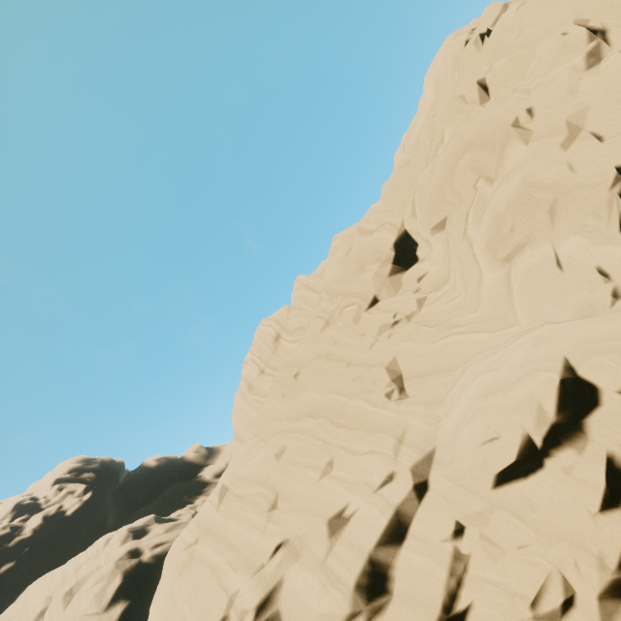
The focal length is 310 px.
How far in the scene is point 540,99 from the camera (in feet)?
36.9

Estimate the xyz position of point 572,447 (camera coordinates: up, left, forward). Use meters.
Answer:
(-3.45, -6.59, 7.80)

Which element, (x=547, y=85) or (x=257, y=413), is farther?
(x=257, y=413)

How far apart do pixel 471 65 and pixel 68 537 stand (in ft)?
277

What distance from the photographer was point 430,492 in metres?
9.80

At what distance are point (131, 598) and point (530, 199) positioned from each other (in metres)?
58.4

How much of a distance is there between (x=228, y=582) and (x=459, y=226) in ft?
51.3

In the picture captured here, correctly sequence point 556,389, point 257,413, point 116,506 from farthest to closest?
point 116,506 → point 257,413 → point 556,389

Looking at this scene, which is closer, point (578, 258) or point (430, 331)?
point (578, 258)

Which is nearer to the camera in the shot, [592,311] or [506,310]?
[592,311]

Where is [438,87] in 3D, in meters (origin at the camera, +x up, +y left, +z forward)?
(13.00, -7.45, 18.12)

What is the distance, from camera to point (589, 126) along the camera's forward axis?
10.1 m

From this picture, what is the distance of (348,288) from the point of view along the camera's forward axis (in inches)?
770

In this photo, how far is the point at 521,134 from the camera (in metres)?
11.2

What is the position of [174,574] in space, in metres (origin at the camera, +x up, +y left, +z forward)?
(-10.65, 5.49, 12.51)

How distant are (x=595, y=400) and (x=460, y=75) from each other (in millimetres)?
16336

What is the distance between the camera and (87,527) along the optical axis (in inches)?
2346

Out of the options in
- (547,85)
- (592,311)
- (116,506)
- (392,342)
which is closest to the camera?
(592,311)

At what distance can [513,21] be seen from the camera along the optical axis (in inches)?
540

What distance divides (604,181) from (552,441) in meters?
7.53

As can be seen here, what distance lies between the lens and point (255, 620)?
364 inches

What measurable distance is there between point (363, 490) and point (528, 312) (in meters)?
8.26

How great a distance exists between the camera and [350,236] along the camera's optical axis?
20781mm
